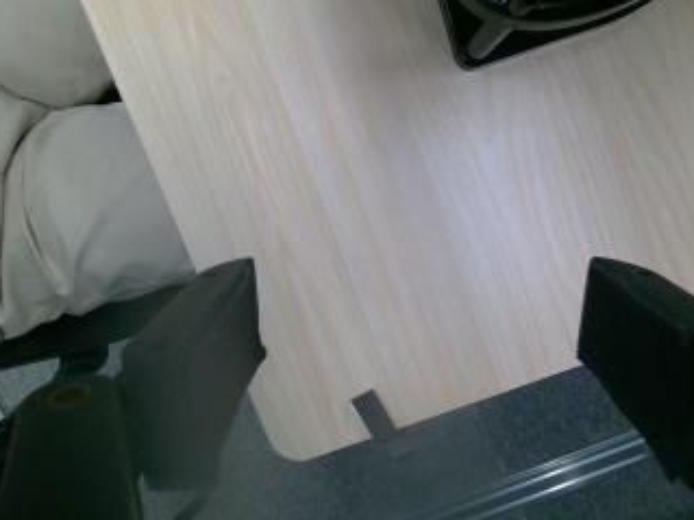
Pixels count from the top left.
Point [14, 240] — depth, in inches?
16.9 in
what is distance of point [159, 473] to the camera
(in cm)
7.1 cm
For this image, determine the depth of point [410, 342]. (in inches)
14.5 in
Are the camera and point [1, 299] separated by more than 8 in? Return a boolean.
true
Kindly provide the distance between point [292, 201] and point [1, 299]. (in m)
0.307 m
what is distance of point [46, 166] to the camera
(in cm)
43.5 cm
